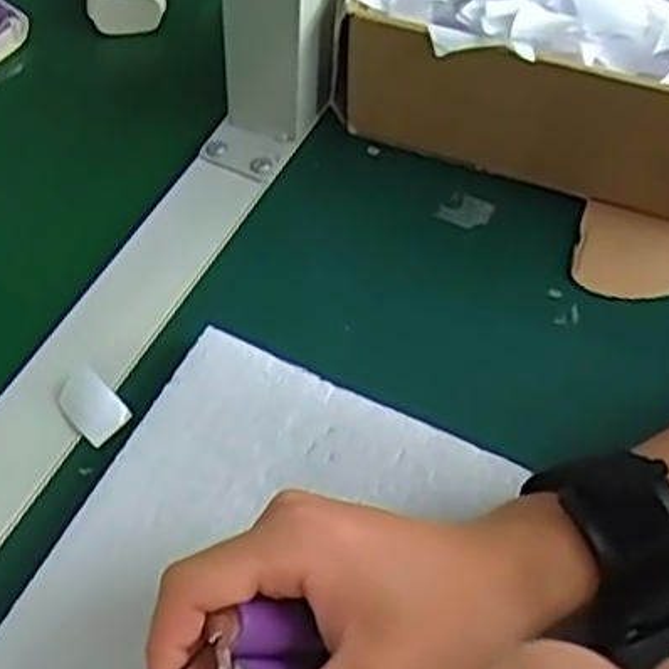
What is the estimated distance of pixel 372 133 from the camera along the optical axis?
0.483 meters

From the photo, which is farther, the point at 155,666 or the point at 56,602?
the point at 56,602

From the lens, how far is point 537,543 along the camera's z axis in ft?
1.002

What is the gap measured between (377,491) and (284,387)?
0.188 feet

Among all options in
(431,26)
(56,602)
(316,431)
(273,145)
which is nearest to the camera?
(56,602)

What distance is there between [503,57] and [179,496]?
0.227m

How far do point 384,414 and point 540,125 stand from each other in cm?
15.4

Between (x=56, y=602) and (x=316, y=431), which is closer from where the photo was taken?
(x=56, y=602)

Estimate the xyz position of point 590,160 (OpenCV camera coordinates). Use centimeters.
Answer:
(11.6, -7.9, 45.1)

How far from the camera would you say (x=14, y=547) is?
0.363 meters

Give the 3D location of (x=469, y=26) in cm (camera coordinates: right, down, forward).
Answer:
(5.9, -13.4, 43.1)

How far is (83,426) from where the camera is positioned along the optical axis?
1.276 ft

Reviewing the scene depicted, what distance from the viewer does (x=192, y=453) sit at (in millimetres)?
374

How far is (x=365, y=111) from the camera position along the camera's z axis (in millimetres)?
472

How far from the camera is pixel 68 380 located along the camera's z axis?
0.397 meters

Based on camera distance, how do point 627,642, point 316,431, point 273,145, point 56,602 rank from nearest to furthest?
1. point 627,642
2. point 56,602
3. point 316,431
4. point 273,145

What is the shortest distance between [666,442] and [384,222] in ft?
0.565

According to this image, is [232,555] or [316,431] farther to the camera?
[316,431]

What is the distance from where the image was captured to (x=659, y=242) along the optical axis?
1.496 ft

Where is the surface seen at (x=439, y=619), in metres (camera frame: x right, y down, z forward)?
(0.030, 0.083, 0.280)

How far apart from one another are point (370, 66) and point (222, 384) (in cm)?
16.6

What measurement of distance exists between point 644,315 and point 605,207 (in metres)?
0.059

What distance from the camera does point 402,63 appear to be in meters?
0.435
